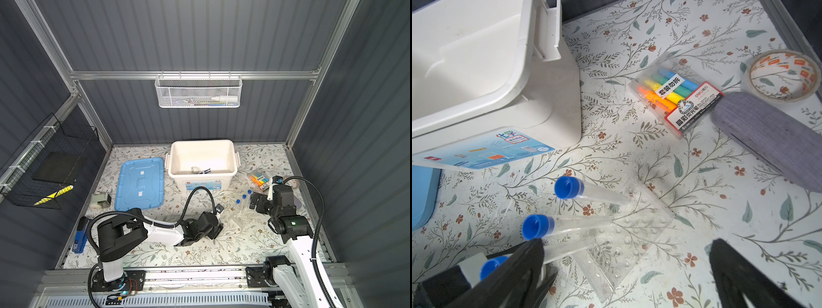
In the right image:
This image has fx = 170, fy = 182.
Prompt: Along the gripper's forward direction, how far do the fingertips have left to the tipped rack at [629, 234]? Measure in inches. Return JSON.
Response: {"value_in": 4.5}

